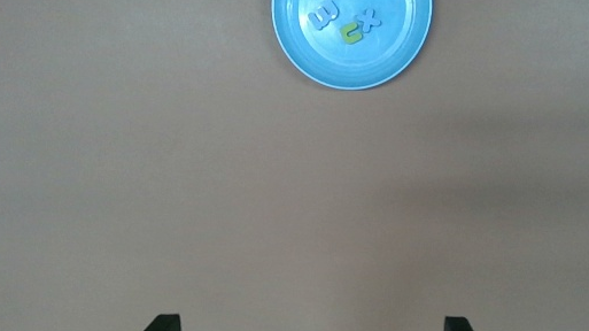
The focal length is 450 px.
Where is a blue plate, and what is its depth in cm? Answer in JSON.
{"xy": [353, 5], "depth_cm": 56.9}
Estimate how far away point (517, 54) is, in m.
0.581
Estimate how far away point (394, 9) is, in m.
0.568
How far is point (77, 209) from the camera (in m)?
0.654
